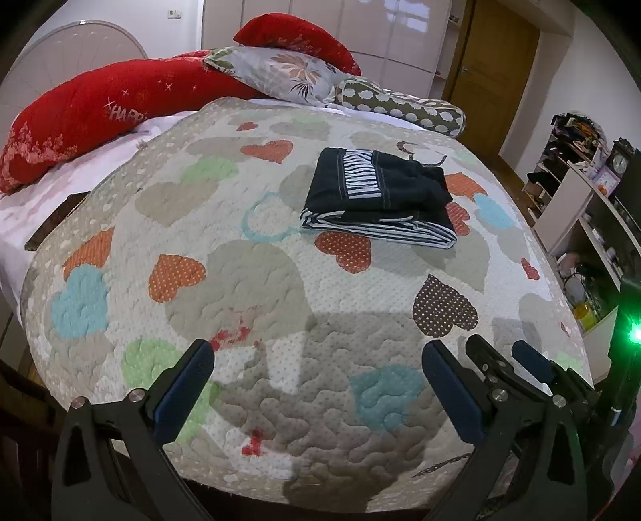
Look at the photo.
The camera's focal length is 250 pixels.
[request] Depth of the spotted bolster at column 405, row 108 minus depth of the heart-patterned quilt at column 256, row 280?
[a] 68 centimetres
[b] 22 centimetres
[c] 38 centimetres
[d] 120 centimetres
[reply] [c]
[request] Work out how far the floral pillow at column 280, row 76 is from the camera's viewpoint.
[a] 97 centimetres
[b] 55 centimetres
[reply] [b]
[request] What's the camera's distance to the spot at pixel column 502, row 200?
[a] 371 centimetres
[b] 174 centimetres
[c] 38 centimetres
[d] 81 centimetres
[reply] [c]
[request] What depth does the camera see the spot at pixel column 140, row 334 at?
[a] 16 centimetres
[b] 9 centimetres
[c] 50 centimetres
[d] 29 centimetres
[reply] [a]
[request] the camera and the spot at pixel column 329, row 378 more than 8 centimetres apart?
[a] Yes
[b] No
[reply] [a]
[request] Estimate, in the real 3D scene, the distance from the heart-patterned quilt at column 256, row 280 to the spot at pixel column 319, row 180.
[a] 9 centimetres
[b] 14 centimetres
[c] 22 centimetres
[reply] [b]
